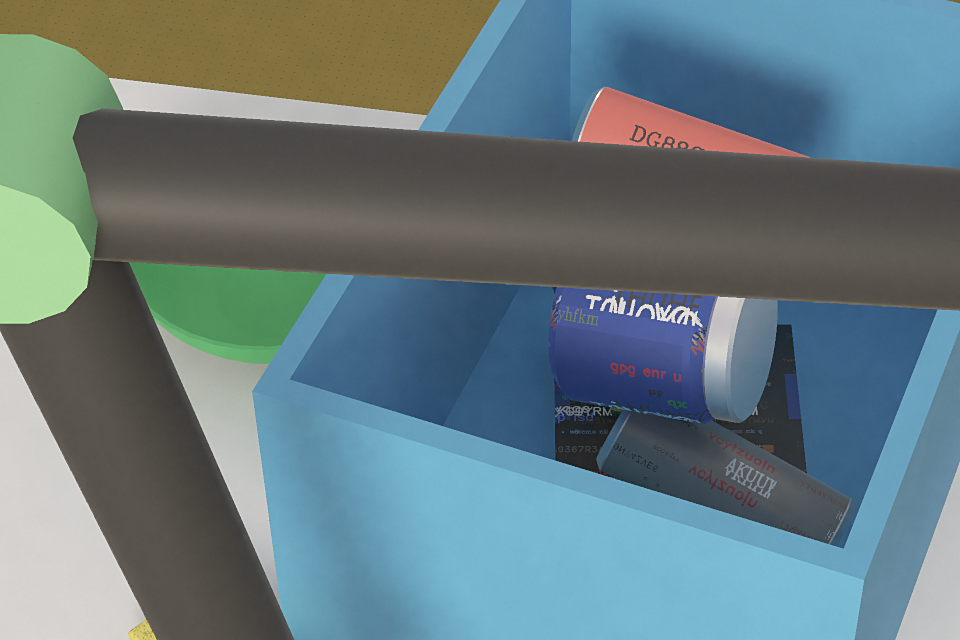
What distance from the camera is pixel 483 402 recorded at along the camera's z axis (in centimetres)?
142.3

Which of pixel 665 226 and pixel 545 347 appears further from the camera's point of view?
pixel 545 347

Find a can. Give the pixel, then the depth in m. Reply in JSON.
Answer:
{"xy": [722, 475], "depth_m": 1.279}

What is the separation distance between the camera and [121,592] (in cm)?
133.6

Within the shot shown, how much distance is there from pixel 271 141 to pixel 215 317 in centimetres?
69.9

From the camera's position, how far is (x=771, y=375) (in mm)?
1415

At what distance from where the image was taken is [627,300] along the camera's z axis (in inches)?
48.25

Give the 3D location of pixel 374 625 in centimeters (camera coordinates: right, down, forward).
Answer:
(-5.4, 15.8, 124.4)

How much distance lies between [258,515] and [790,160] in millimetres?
619

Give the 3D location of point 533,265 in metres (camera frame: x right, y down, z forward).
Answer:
(0.018, -0.018, 0.798)

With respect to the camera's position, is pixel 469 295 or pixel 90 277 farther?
pixel 469 295

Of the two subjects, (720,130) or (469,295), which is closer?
(720,130)

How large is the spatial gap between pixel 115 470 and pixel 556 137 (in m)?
0.67

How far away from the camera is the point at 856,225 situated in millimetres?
809

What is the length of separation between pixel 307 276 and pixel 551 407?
0.606ft

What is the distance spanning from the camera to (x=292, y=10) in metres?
2.84

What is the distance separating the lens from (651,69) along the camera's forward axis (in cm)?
143.3

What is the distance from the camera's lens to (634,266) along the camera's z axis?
802mm
